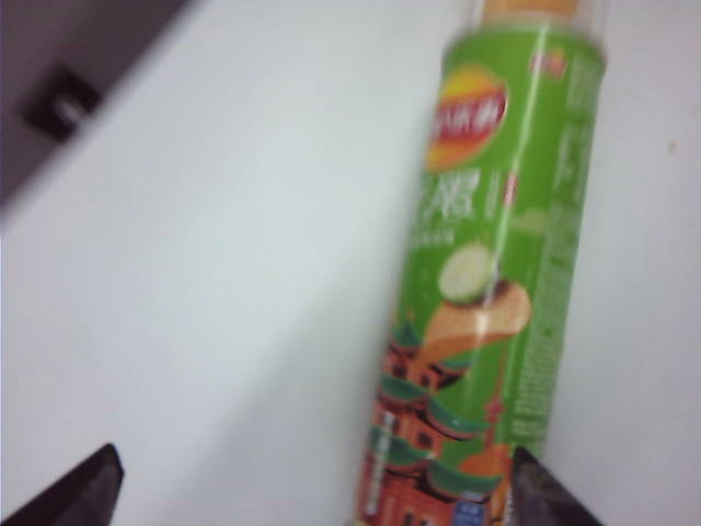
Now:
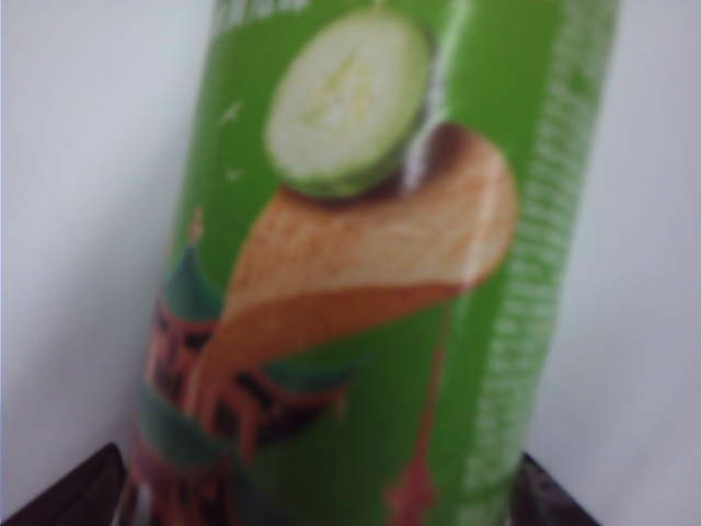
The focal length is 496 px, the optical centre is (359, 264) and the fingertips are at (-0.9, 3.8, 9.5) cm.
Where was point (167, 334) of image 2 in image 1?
[396, 354]
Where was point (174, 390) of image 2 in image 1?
[401, 373]
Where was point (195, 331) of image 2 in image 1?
[410, 351]
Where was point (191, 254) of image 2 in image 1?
[408, 323]
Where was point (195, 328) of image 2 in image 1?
[410, 350]
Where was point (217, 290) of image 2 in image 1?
[419, 336]
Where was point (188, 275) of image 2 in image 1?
[407, 331]
